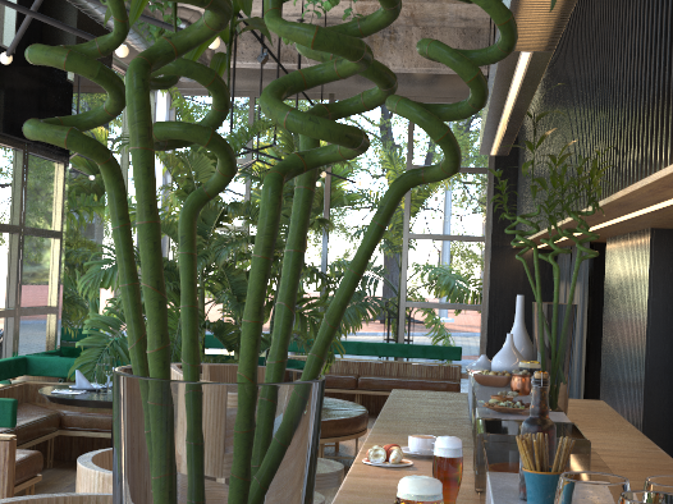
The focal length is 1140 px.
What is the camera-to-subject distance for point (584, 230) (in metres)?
4.95

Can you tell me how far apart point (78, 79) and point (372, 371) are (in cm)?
534

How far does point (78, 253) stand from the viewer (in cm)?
994

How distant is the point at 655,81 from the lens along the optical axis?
164 inches

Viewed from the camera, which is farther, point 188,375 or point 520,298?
point 520,298

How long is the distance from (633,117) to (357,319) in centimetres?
918

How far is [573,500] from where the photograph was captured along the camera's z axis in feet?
4.90

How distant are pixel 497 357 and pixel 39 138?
4.07m

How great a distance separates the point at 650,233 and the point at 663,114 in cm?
322

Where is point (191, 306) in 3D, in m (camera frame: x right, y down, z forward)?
(-0.15, 0.06, 1.17)

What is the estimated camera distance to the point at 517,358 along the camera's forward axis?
4993 millimetres

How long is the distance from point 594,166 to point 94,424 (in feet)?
17.4

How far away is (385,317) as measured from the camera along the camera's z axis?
13558 mm

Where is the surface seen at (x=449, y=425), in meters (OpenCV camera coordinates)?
(0.47, 0.72, 4.72)

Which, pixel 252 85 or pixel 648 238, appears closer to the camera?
pixel 648 238

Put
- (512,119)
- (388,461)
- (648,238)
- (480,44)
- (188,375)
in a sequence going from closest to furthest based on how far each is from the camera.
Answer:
1. (188,375)
2. (388,461)
3. (512,119)
4. (648,238)
5. (480,44)

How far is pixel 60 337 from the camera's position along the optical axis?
9.59 metres

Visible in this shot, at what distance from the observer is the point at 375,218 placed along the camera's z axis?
1085 mm

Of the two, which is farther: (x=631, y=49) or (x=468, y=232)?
(x=468, y=232)

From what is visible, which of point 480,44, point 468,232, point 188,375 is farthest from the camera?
point 468,232

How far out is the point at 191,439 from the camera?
0.99 meters

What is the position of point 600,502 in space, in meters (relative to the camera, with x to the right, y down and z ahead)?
(0.35, 0.33, 1.48)

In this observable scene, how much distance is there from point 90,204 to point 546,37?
7.71 meters
